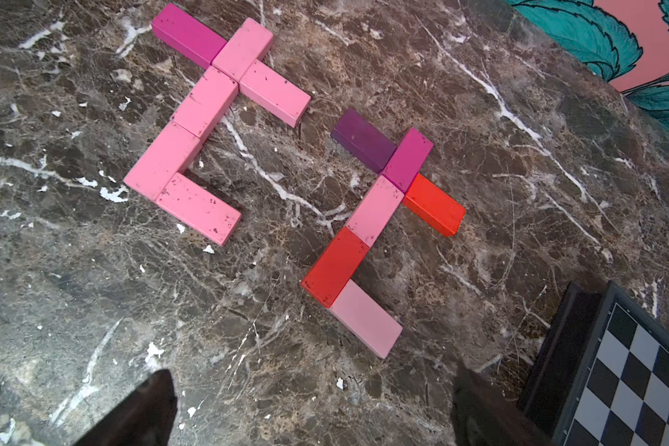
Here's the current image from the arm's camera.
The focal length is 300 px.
How far in front of the tool tip does the black-and-white checkerboard plate located at (642, 400) sit along the gripper's pointing direction, ignoring sideways offset in cm? Number only. 10.7
How much lateral travel brings the tool tip in line with the black-and-white checkerboard plate located at (642, 400) in cm? Number only. Count left as positive. -29.4
How much should the hand move up or down, in its own frame, to line up with the black-and-white checkerboard plate located at (642, 400) in cm? Number only. Use signs: + is up. -16.8
